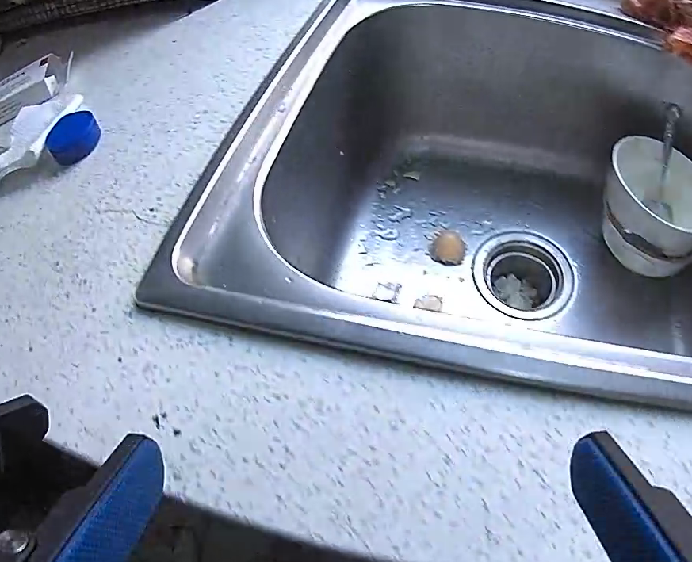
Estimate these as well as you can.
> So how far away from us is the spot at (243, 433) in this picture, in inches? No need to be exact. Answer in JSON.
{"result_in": 8}
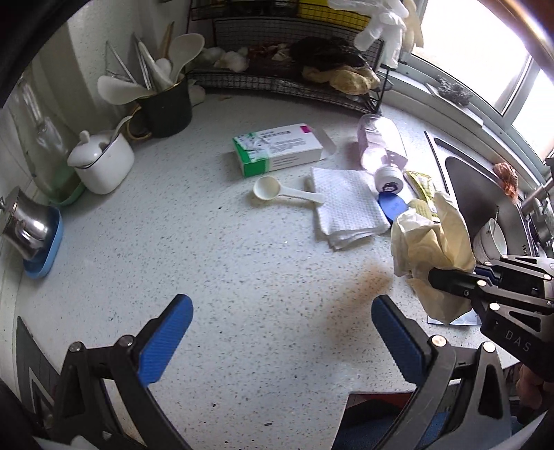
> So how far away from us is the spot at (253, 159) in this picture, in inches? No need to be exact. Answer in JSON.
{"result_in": 9}
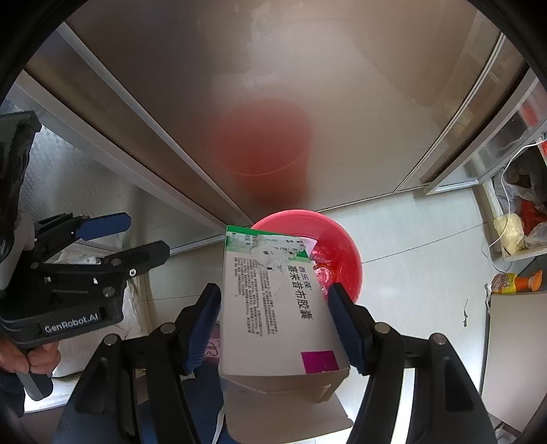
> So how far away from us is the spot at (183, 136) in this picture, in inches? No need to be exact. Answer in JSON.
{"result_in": 7}
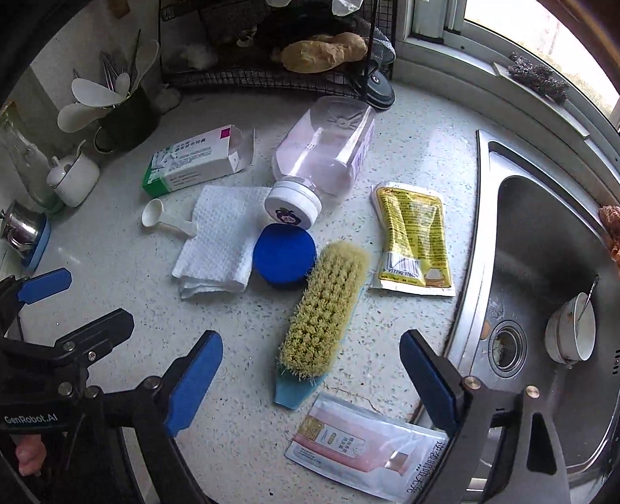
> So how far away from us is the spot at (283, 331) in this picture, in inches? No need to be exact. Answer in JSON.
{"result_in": 6}
